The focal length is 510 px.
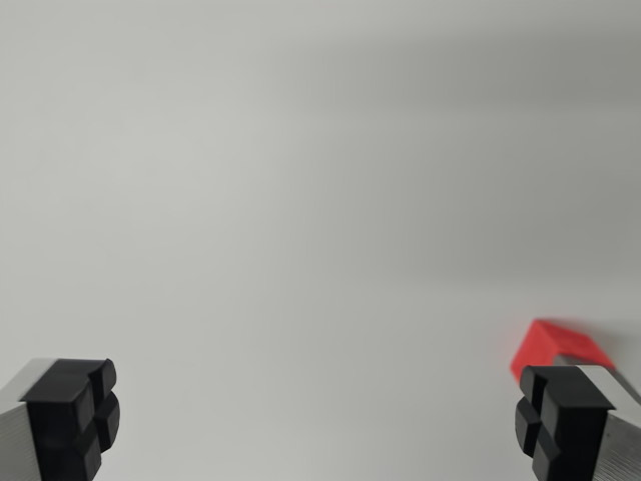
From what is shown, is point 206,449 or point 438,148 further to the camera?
point 206,449

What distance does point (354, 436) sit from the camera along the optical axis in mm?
504

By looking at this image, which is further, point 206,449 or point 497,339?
point 206,449

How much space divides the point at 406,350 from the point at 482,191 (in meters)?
0.161

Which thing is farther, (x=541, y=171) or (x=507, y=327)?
(x=507, y=327)

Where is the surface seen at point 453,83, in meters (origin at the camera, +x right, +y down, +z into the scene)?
(0.100, -0.126, 0.406)

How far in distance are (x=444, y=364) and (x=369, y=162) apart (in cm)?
20.2

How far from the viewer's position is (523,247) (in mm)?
441

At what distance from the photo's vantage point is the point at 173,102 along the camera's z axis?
1.376ft

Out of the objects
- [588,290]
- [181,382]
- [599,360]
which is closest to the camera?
[599,360]

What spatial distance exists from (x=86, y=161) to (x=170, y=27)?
5.29 inches

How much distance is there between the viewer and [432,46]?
39.8 centimetres

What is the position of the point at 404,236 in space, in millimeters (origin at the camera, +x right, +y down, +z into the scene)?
(66, -4, 443)

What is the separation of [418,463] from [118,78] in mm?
450

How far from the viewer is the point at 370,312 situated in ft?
1.526

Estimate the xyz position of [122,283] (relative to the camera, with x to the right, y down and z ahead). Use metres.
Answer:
(-0.188, 0.038, 0.467)

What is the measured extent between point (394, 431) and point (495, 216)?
0.759ft

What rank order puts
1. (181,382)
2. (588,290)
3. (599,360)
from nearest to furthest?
(599,360), (588,290), (181,382)

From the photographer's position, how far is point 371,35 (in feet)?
1.307

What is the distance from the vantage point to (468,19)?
39.2 cm

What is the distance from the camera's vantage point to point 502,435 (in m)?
0.497

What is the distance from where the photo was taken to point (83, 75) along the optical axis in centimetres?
41.7

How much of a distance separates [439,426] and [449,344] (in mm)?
89
